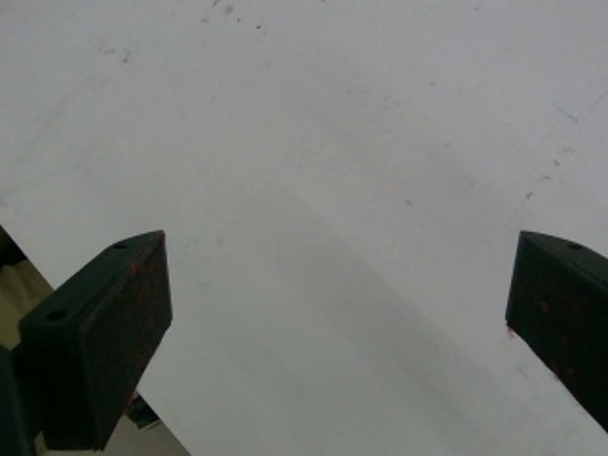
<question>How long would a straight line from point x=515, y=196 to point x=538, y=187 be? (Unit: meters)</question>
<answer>approximately 0.012m</answer>
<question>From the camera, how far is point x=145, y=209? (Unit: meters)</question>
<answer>approximately 0.240m</answer>
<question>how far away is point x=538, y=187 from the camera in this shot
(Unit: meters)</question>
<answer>approximately 0.211m</answer>
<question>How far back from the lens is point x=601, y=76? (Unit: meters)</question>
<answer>approximately 0.215m</answer>
